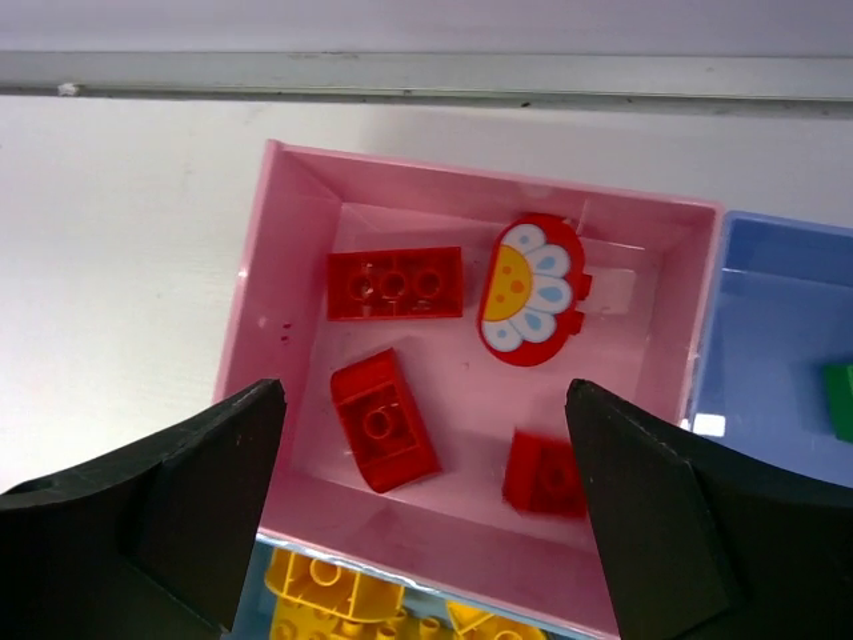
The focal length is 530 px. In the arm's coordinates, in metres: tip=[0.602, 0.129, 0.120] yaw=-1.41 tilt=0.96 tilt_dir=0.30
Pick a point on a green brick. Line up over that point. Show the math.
Green brick: pixel (836, 374)
Going straight down, the gripper lands at: (466, 380)
Offset right in the picture ≈ 0.154 m
Offset up in the picture ≈ 0.003 m
Picture right, in the arm's axes = (cos(yaw), sin(yaw)) = (cos(-1.41), sin(-1.41)) = (0.160, -0.987)
Picture up, in the arm's axes = (-sin(yaw), cos(yaw)) = (0.987, 0.160)
Move = offset right × picture right + offset up × picture up = 0.154 × (0.160, -0.987) + 0.003 × (0.987, 0.160) = (0.028, -0.152) m
New position = tip + move = (0.602, 0.129) + (0.028, -0.152) = (0.630, -0.023) m
Distance to move = √(0.028² + (-0.152)²) = 0.155 m
Lined up before the move (within 0.02 m)? 0.155 ≥ 0.02, so no
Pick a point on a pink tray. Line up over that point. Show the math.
Pink tray: pixel (445, 532)
Going straight down, the gripper lands at: (466, 380)
Offset right in the picture ≈ -0.008 m
Offset up in the picture ≈ -0.066 m
Picture right, in the arm's axes = (cos(yaw), sin(yaw)) = (cos(-1.41), sin(-1.41)) = (0.160, -0.987)
Picture up, in the arm's axes = (-sin(yaw), cos(yaw)) = (0.987, 0.160)
Move = offset right × picture right + offset up × picture up = -0.008 × (0.160, -0.987) + (-0.066) × (0.987, 0.160) = (-0.066, -0.003) m
New position = tip + move = (0.602, 0.129) + (-0.066, -0.003) = (0.536, 0.126) m
Distance to move = √((-0.066)² + (-0.003)²) = 0.066 m
Lined up before the move (within 0.02 m)? 0.066 ≥ 0.02, so no
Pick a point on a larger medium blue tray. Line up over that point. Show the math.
Larger medium blue tray: pixel (780, 306)
Going straight down, the gripper lands at: (466, 380)
Offset right in the picture ≈ 0.138 m
Offset up in the picture ≈ 0.032 m
Picture right, in the arm's axes = (cos(yaw), sin(yaw)) = (cos(-1.41), sin(-1.41)) = (0.160, -0.987)
Picture up, in the arm's axes = (-sin(yaw), cos(yaw)) = (0.987, 0.160)
Move = offset right × picture right + offset up × picture up = 0.138 × (0.160, -0.987) + 0.032 × (0.987, 0.160) = (0.054, -0.131) m
New position = tip + move = (0.602, 0.129) + (0.054, -0.131) = (0.656, -0.002) m
Distance to move = √(0.054² + (-0.131)²) = 0.142 m
Lined up before the move (within 0.02 m)? 0.142 ≥ 0.02, so no
